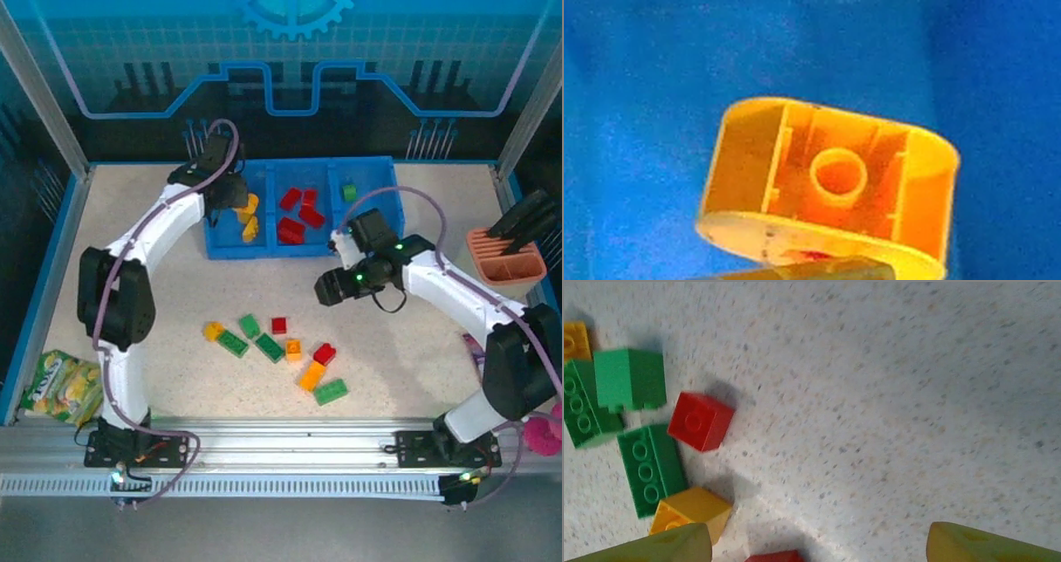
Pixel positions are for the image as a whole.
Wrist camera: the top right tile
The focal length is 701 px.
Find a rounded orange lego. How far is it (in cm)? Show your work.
Location: (825, 187)
Edge pixels: (709, 167), (950, 217)
Span in the image = sqrt((950 - 709)**2 + (217 - 167)**2) = 246 px
Physical span ~ 6.1 cm
Distance = focal length * physical span / span in the image = 701 * 6.1 / 246 = 17.4 cm
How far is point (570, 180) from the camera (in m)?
0.222
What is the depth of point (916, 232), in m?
0.166
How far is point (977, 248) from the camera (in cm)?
22.4
